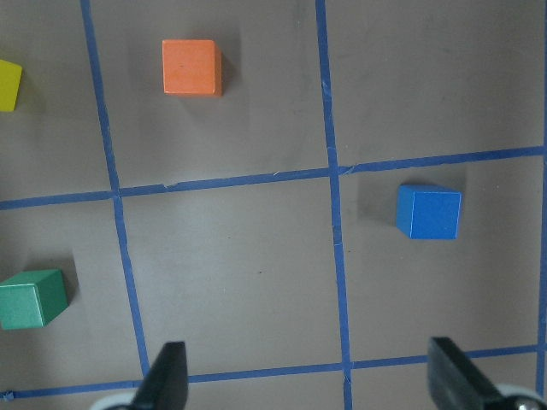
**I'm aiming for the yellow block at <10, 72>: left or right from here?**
Left

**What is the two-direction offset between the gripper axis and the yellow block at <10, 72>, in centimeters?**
28.4 centimetres to the left, 16.6 centimetres up

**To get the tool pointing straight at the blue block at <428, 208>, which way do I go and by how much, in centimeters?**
14.0 centimetres to the right, 2.7 centimetres up

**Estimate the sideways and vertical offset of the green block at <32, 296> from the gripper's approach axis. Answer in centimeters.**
26.8 centimetres to the left, 6.7 centimetres down

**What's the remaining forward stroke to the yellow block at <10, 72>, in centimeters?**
26.3 centimetres

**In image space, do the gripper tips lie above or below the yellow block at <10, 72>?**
Below

